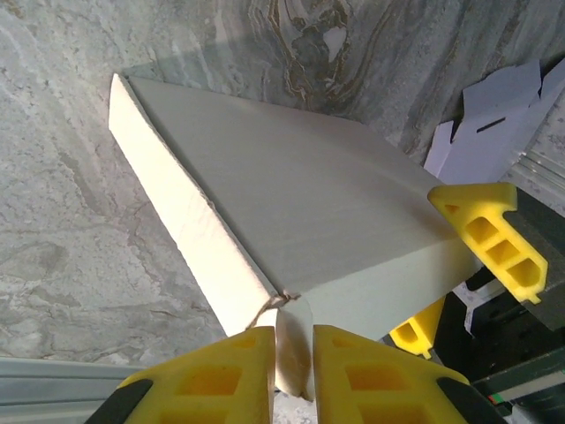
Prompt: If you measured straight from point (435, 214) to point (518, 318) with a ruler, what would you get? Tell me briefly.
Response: 6.7 cm or so.

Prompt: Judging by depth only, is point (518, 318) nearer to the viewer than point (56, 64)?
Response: No.

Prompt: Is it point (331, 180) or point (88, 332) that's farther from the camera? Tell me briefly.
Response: Point (88, 332), by depth.

